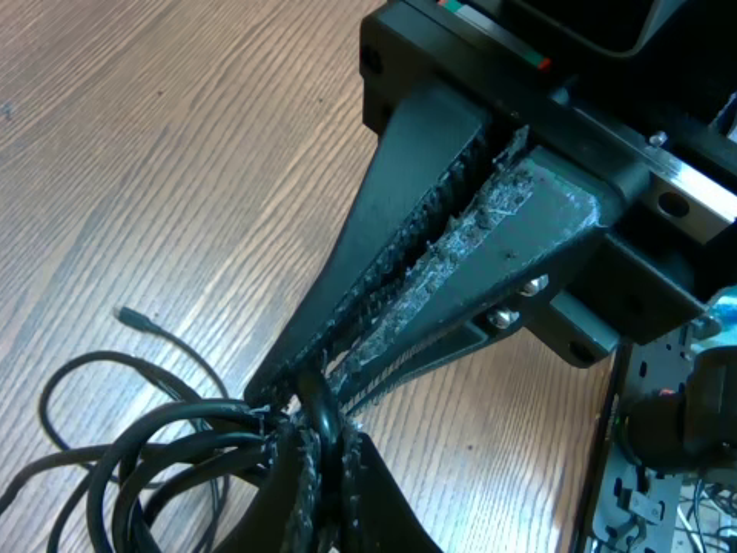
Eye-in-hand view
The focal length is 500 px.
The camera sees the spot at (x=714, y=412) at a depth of 0.337 meters.
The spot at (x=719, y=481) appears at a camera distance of 0.345 meters.
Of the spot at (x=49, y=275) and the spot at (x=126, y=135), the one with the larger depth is the spot at (x=126, y=135).
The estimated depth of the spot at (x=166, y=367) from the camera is 0.384 meters.
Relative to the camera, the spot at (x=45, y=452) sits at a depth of 0.342 meters.
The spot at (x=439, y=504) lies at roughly 0.402 meters from the camera.
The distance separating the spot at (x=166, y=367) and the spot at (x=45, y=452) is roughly 0.100 meters.
